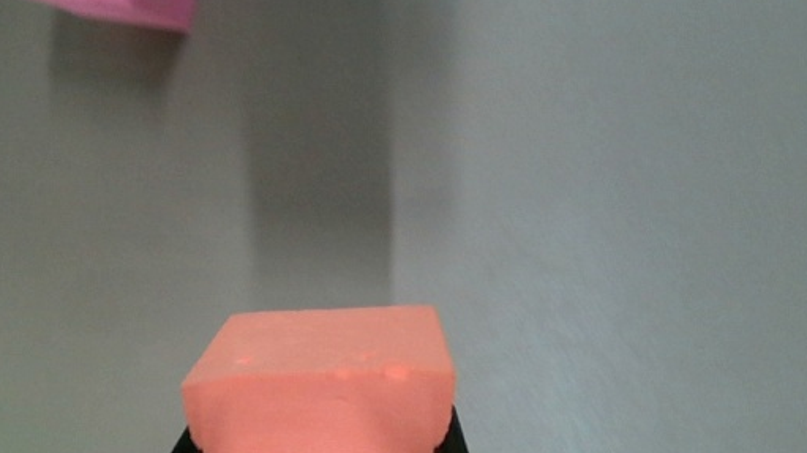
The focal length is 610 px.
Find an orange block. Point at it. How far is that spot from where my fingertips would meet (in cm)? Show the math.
Where the fingertips would meet: at (326, 430), depth ≈ 16.4 cm
Orange block: at (319, 409), depth ≈ 13.5 cm
Ahead = object depth − fingertip depth = 13.5 − 16.4 = -2.9 cm
Right of the fingertips ≈ 0.0 cm
Down from the fingertips ≈ -1.5 cm
Straight-line distance = √(ahead² + right² + down²) = √((-2.9)² + 0.0² + (-1.5)²) = 3.3 cm
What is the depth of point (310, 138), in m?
0.290
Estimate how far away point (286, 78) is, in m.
0.289
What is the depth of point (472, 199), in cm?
28.4
